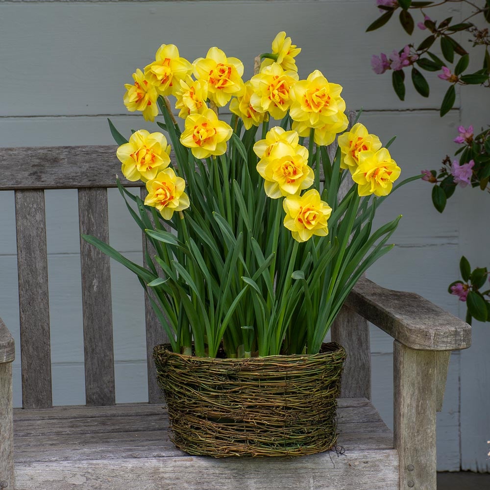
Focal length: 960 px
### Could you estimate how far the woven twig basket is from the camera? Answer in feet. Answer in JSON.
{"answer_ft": 4.8}

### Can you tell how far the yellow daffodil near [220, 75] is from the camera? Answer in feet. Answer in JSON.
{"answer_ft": 4.7}

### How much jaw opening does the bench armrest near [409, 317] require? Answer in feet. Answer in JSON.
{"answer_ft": 0.3}

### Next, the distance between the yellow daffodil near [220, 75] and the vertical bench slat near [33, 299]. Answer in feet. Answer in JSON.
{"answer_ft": 2.6}

